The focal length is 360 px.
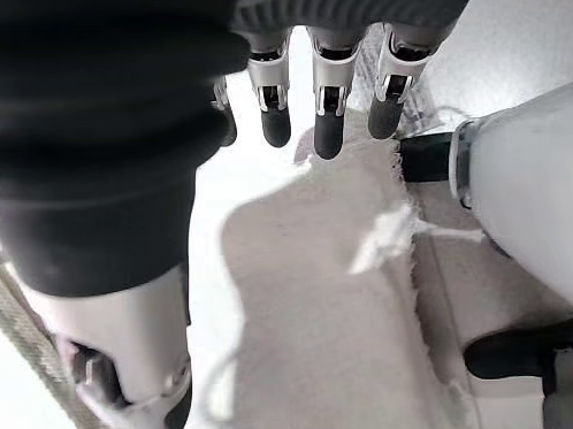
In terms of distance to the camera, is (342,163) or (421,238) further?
(421,238)

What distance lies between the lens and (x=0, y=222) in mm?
70

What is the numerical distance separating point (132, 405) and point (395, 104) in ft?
0.527

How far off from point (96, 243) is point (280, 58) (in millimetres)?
114

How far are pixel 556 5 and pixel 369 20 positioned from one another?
63.8 cm

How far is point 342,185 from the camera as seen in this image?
41.5cm

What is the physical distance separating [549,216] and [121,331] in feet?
0.483

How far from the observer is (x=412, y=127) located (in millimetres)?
610

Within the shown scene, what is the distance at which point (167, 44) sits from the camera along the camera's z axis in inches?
2.51

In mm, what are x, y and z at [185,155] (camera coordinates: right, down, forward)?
(-21, -12, 74)

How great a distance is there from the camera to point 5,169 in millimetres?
62

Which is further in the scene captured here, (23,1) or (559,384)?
(559,384)

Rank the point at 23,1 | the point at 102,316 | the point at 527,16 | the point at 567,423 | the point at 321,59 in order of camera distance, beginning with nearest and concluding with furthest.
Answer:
1. the point at 23,1
2. the point at 102,316
3. the point at 321,59
4. the point at 567,423
5. the point at 527,16

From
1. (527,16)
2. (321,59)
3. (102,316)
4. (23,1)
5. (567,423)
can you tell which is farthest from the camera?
(527,16)

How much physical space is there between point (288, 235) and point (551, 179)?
274 mm

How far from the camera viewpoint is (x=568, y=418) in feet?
1.171

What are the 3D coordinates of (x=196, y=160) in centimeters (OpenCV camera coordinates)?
(-1.9, -1.1, 7.7)

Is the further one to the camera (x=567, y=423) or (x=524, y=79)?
(x=524, y=79)

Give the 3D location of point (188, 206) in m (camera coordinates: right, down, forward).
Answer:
(-0.023, -0.002, 0.084)

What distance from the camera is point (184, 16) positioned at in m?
0.065

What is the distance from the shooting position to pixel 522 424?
578mm

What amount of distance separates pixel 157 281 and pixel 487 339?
2.129 feet

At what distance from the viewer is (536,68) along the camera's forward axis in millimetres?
578
